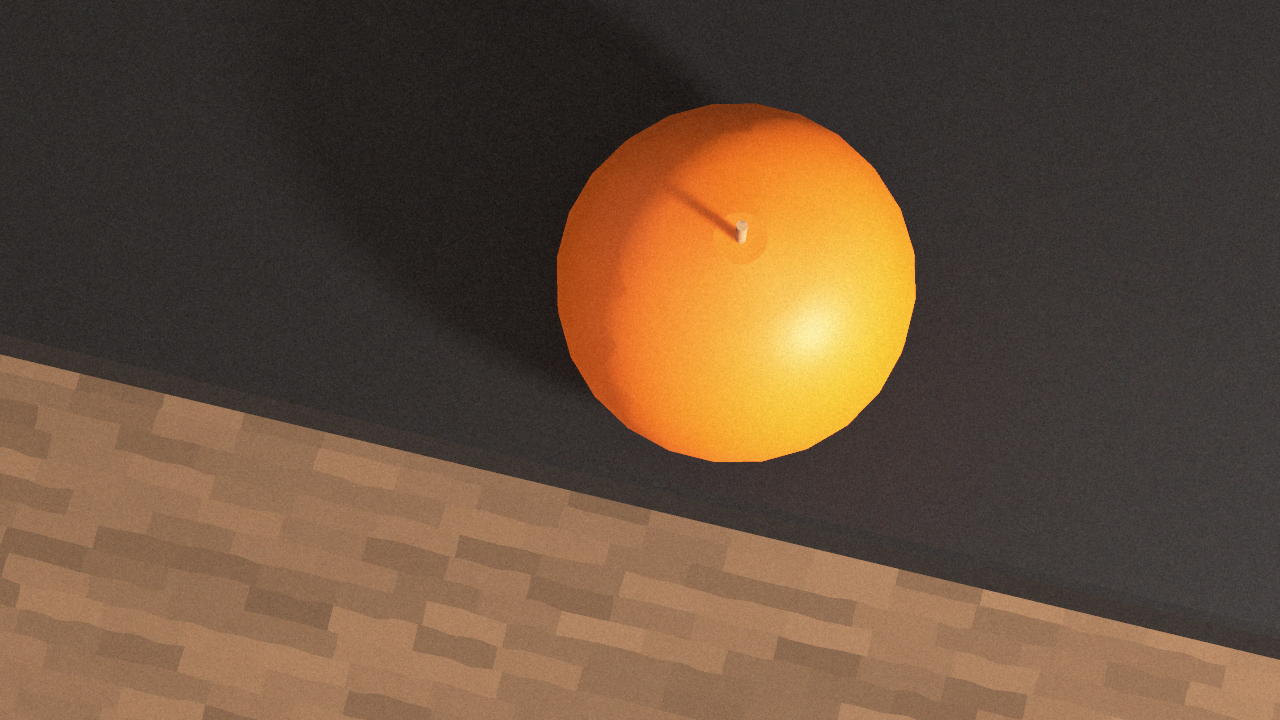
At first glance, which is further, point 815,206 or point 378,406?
point 378,406

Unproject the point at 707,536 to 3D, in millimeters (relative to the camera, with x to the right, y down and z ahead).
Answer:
(36, 94, 1761)

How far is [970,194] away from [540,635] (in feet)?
3.15

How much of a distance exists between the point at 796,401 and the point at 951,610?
102.4 cm

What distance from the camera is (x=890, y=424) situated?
2.637 feet

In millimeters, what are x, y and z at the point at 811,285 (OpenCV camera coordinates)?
(38, -17, 735)

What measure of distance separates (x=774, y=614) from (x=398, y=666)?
201mm

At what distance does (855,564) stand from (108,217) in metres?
0.98

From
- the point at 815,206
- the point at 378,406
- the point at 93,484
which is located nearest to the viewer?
the point at 815,206

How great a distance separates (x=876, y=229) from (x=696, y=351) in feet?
0.17

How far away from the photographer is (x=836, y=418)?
0.76 metres

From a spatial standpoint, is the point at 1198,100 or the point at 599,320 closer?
the point at 599,320

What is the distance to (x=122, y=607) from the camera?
5.746ft

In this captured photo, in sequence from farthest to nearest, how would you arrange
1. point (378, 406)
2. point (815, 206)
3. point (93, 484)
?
point (93, 484) > point (378, 406) > point (815, 206)

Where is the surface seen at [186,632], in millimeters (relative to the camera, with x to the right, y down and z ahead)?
(-241, 145, 1748)

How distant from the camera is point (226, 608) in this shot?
175.1 centimetres

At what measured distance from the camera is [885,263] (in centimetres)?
74.7

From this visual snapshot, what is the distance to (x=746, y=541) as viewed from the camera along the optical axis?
1.76 metres

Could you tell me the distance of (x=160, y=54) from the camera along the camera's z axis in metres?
0.83

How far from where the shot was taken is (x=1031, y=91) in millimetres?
824

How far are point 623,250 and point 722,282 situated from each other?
0.03m

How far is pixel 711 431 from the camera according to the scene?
748 mm

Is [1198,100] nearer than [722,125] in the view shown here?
No
